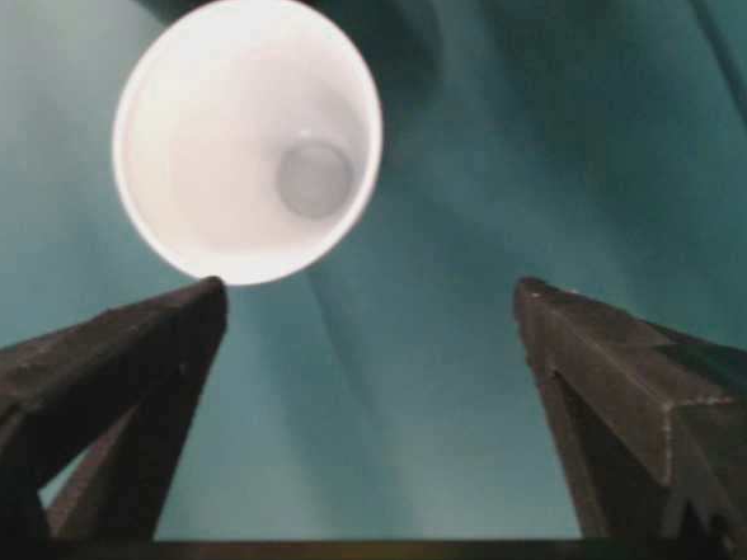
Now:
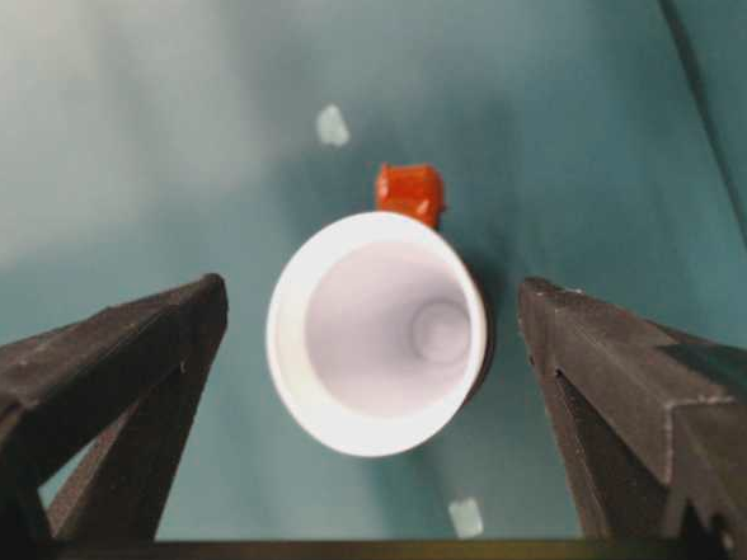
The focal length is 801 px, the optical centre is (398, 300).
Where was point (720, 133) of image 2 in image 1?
out of view
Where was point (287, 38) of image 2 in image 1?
out of view
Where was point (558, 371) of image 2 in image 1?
on the gripper
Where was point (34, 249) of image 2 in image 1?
out of view
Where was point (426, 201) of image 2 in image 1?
out of view
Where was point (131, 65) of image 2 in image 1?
out of view
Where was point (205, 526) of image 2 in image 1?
[30, 253]
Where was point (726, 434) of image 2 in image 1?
on the gripper
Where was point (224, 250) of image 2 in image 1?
out of view
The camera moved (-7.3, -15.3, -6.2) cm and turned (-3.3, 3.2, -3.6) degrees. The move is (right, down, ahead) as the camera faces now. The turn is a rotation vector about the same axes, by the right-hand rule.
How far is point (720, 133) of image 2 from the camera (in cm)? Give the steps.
Match in image 1: out of view, so can't triangulate
Estimated depth: about 34.1 cm
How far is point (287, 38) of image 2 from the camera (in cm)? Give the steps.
Match in image 1: out of view, so can't triangulate
Estimated depth: about 36.2 cm
